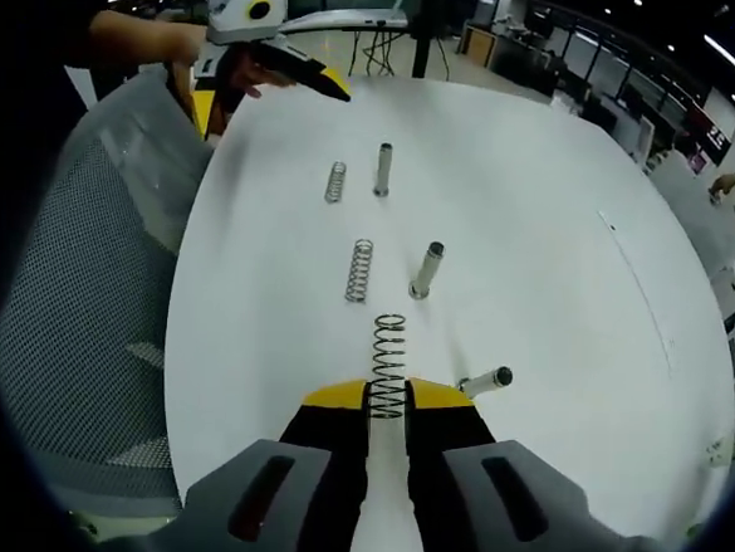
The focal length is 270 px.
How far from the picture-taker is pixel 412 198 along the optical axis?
27.2 cm

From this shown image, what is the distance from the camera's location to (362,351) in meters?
0.187

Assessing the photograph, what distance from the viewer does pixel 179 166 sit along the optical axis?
25.1 cm

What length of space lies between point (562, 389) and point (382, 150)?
0.269 meters

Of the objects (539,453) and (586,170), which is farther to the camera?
(586,170)

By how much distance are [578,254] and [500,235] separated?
12.0 cm

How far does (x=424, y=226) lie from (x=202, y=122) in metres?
0.221

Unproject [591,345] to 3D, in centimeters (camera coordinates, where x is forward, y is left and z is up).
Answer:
(19.2, -22.4, -7.3)

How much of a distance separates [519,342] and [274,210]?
0.849 feet

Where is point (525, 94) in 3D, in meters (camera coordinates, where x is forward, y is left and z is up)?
(2.901, -2.453, 2.818)

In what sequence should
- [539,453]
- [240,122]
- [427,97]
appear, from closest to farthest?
[539,453] < [240,122] < [427,97]

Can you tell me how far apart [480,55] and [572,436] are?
17.030ft

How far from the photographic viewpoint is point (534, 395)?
0.170 meters

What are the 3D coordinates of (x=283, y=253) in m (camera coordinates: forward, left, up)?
(0.225, 0.074, 0.019)

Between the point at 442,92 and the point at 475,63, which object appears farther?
the point at 475,63

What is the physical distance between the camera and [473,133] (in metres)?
0.369

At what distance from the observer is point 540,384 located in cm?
17.5

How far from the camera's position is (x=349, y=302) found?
20.6 centimetres

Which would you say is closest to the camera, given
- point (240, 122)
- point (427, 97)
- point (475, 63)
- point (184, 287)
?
point (184, 287)

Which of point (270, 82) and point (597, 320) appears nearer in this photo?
point (597, 320)

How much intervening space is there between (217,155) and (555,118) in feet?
2.712

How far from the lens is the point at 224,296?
20.0 cm

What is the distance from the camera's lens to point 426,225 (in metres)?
0.252
